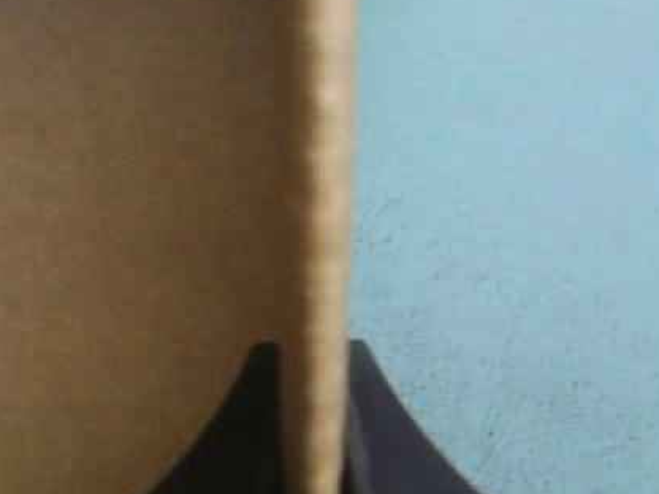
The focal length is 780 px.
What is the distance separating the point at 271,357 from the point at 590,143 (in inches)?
14.34

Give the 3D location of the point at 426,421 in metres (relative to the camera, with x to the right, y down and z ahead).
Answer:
(0.046, 0.082, 0.380)

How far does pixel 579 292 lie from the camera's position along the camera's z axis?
406 millimetres

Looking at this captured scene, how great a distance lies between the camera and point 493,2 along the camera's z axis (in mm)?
466

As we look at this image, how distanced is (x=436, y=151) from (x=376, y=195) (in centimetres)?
4.3

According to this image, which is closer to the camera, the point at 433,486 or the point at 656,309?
the point at 433,486

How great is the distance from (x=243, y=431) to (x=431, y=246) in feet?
1.07

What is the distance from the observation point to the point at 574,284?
0.41 metres

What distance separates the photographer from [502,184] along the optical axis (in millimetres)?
425

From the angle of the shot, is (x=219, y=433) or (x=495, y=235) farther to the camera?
(x=495, y=235)

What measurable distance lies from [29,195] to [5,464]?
0.07 m

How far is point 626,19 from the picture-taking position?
1.529 ft

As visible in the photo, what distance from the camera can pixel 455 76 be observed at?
44.7 cm

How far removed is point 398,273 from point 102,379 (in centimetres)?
24.6

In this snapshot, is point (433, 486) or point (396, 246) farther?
point (396, 246)

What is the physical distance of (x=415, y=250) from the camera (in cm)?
40.9

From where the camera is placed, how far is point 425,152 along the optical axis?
0.43 m

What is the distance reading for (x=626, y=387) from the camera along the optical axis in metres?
0.39

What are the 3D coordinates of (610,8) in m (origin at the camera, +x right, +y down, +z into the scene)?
(0.167, -0.143, 0.468)

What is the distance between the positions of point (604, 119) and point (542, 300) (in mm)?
115

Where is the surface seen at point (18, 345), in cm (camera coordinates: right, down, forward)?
(-6.8, 2.2, 17.1)
